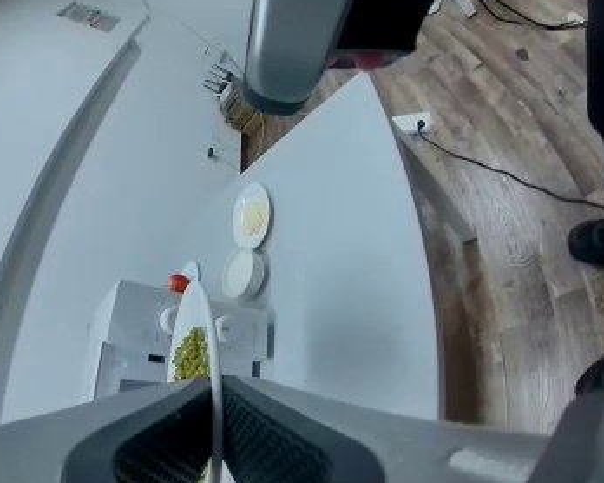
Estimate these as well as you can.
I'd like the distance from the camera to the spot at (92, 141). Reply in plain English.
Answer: Estimated at 52.8 inches.
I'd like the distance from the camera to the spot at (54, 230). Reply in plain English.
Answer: Estimated at 39.6 inches.
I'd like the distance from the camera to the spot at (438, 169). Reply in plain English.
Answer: Estimated at 43.6 inches.
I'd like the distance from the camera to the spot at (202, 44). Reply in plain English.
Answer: Estimated at 103.8 inches.
